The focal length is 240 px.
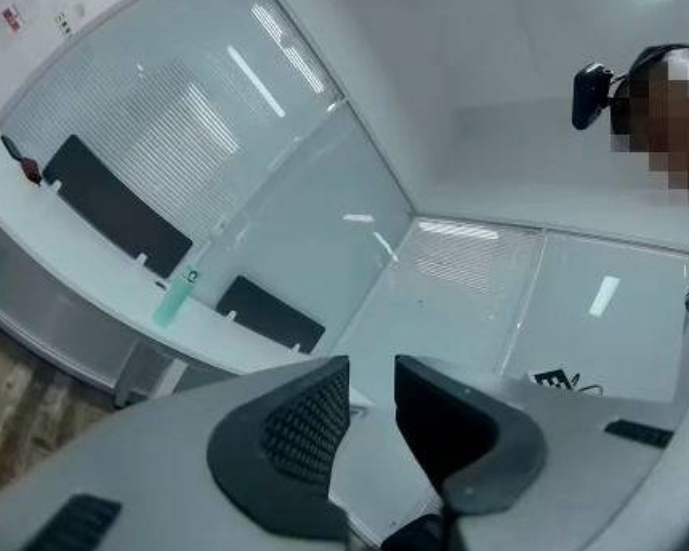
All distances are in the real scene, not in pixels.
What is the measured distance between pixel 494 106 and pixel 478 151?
24.55 inches

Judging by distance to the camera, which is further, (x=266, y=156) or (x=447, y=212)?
(x=447, y=212)

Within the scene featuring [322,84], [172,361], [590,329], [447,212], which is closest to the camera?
[172,361]

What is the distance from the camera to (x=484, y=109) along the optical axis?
6.936ft

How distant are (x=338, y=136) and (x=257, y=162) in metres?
0.63

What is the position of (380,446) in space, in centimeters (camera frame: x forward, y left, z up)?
(139.2, -20.0, -108.7)

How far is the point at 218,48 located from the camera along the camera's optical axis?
3.008 feet

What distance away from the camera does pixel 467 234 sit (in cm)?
179.5

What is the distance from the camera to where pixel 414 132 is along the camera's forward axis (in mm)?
1943

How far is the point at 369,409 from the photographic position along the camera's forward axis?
1.56 m

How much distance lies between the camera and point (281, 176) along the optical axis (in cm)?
139.3

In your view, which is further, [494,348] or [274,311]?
[274,311]

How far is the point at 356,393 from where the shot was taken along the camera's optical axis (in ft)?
5.24

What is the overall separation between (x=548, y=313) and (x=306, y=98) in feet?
6.75

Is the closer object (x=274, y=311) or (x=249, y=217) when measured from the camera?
(x=249, y=217)

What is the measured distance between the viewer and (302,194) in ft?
4.95

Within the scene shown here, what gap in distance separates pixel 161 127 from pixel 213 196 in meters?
0.45

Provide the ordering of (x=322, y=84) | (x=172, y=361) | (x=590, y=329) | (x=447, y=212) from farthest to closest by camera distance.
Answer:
(x=447, y=212), (x=322, y=84), (x=590, y=329), (x=172, y=361)

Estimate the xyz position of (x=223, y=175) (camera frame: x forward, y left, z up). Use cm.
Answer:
(119.3, 67.1, 52.4)

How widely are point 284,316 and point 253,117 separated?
1.25 meters

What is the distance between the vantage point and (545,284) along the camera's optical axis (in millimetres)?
1264

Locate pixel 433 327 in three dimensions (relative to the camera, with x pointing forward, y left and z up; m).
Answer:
(1.611, -0.608, -0.374)

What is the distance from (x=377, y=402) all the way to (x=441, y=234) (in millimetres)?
1421
